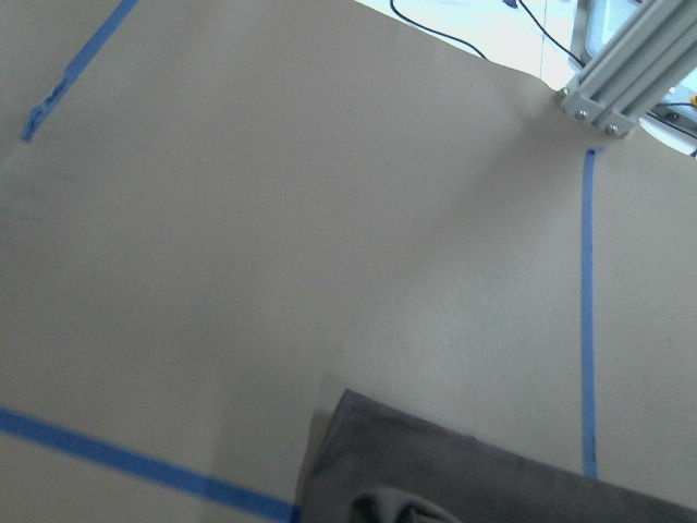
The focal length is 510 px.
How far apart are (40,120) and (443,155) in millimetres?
285

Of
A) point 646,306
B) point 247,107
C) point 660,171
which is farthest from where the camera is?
point 660,171

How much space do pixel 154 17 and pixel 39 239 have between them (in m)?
0.198

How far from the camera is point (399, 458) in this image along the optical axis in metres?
0.290

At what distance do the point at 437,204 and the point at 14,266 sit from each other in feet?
0.905

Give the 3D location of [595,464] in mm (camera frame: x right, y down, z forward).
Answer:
(158, 129, 324)

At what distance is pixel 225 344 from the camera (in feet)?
0.957

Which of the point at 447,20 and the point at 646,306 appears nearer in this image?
the point at 646,306

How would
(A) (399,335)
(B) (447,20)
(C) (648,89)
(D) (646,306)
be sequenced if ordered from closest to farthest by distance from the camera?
(A) (399,335) < (D) (646,306) < (C) (648,89) < (B) (447,20)

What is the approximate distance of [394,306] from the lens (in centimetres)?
33.3

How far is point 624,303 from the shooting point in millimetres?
393

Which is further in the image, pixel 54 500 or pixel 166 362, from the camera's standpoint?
pixel 166 362

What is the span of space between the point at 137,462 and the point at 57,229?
14.1 centimetres

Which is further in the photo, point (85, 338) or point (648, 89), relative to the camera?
point (648, 89)

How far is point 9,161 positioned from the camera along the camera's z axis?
303 millimetres

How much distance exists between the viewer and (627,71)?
0.419 m

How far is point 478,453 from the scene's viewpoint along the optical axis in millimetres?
305

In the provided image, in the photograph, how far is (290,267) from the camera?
1.064 feet

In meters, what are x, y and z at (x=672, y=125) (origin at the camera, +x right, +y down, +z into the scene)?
(0.436, -0.187, 0.681)

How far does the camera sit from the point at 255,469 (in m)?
0.267

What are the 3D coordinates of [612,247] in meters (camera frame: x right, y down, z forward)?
(0.216, -0.014, 0.416)

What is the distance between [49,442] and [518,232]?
1.096 ft

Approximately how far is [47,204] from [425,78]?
0.309m
